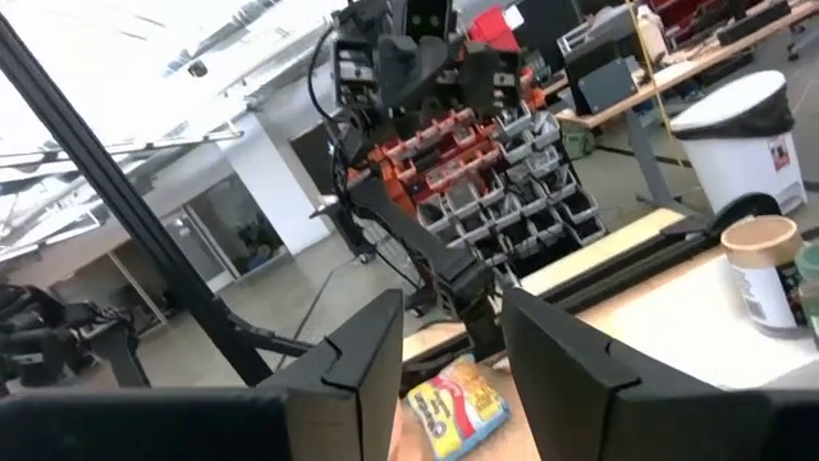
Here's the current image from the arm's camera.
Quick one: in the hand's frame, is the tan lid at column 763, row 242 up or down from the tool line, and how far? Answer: 8.8 centimetres down
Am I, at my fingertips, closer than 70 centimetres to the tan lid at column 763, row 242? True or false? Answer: true
